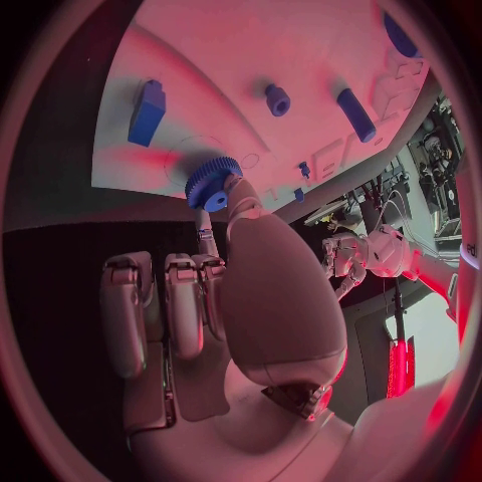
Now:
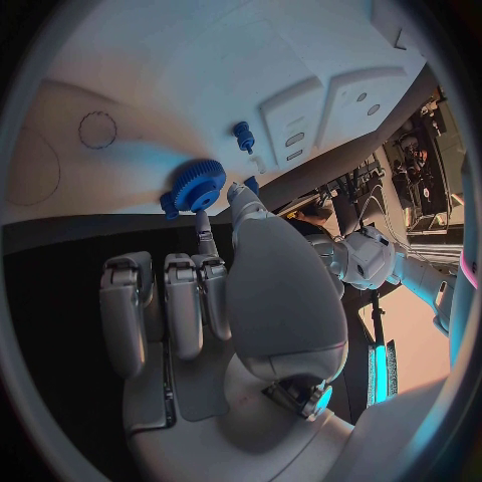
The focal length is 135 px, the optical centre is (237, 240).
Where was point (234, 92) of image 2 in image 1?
[304, 151]
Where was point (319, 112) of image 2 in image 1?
[342, 152]
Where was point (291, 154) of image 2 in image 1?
[325, 174]
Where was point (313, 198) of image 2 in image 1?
[342, 204]
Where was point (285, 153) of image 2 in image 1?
[322, 175]
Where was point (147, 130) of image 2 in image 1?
[266, 164]
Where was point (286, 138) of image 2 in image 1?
[324, 167]
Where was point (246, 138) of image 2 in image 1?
[306, 171]
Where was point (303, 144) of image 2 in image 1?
[333, 168]
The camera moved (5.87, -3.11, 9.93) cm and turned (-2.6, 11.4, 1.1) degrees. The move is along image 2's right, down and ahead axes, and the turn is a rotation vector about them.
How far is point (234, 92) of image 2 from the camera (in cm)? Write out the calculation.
Same point in image 1: (304, 151)
Lens distortion: too large to triangulate
Depth by eye: about 6.5 cm
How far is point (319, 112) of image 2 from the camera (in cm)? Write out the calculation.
Same point in image 1: (342, 152)
Lens distortion: too large to triangulate
Depth by eye: about 9.4 cm
